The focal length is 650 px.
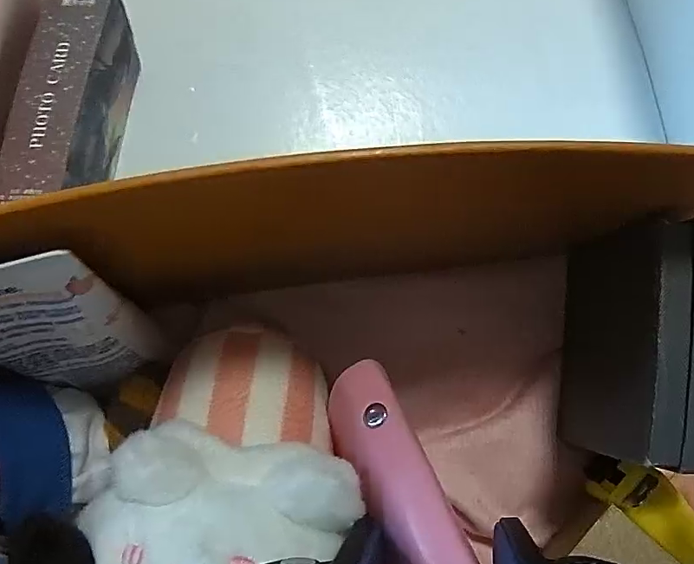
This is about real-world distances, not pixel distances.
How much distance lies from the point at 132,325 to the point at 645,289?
141 millimetres

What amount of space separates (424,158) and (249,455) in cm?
8.0

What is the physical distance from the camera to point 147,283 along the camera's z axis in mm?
168

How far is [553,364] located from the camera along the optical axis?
21.6cm

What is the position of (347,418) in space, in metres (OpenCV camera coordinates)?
(0.000, 0.035, 0.165)

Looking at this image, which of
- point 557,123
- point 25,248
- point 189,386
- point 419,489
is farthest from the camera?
point 557,123

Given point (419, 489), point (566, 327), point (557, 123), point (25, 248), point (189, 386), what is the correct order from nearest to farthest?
point (25, 248), point (419, 489), point (189, 386), point (566, 327), point (557, 123)

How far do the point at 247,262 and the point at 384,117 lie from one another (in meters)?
0.096

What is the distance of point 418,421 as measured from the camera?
20.9 cm

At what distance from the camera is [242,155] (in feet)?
0.741

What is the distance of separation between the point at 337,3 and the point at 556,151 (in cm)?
15.9

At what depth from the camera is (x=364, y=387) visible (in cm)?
16.7

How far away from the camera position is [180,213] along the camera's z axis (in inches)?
4.80

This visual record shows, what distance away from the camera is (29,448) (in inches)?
6.08

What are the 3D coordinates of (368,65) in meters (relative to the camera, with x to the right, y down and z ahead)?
(0.006, -0.083, 0.238)

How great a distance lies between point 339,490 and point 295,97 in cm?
14.7

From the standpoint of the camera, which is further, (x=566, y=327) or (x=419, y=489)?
(x=566, y=327)

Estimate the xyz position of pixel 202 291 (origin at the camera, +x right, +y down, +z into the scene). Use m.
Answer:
(-0.043, 0.002, 0.191)

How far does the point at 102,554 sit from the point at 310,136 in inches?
6.12

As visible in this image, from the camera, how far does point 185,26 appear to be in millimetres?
233

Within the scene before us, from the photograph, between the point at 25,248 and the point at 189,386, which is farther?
the point at 189,386

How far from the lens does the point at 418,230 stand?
16.4cm
